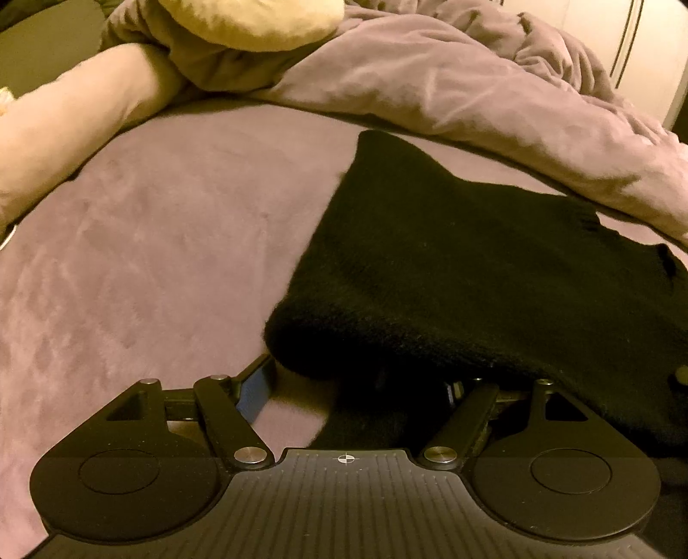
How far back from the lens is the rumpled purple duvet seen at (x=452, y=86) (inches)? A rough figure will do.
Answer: Roughly 13 inches
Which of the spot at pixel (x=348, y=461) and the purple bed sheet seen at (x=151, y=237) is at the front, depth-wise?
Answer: The spot at pixel (x=348, y=461)
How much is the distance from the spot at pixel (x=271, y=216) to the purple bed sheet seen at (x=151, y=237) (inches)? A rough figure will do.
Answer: Roughly 4 inches
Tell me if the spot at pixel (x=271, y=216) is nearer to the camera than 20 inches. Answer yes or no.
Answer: Yes
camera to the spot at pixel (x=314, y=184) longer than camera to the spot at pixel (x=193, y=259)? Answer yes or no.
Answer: Yes
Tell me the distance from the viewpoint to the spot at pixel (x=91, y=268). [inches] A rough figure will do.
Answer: Roughly 7 inches
